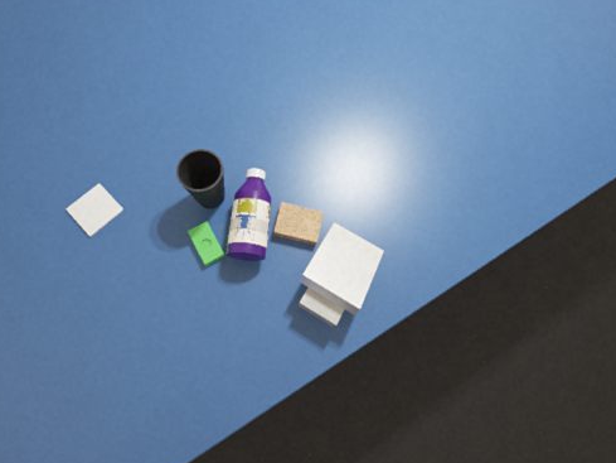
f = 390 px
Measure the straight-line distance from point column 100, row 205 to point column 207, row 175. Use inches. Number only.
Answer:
7
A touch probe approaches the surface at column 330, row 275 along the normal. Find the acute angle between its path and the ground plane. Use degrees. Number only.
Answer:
63
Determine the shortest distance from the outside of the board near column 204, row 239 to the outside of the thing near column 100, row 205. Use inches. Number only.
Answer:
5
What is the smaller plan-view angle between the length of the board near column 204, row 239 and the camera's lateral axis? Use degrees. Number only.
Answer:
59
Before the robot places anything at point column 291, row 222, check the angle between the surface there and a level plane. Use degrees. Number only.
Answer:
0
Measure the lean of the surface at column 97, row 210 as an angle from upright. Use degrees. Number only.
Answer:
90
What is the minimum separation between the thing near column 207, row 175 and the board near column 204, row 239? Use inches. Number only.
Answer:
1
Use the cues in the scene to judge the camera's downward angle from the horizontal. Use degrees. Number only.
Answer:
74
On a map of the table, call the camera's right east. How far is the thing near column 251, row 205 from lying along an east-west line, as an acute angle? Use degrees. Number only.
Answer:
86
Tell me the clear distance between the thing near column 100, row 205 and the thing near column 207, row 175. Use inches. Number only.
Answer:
5
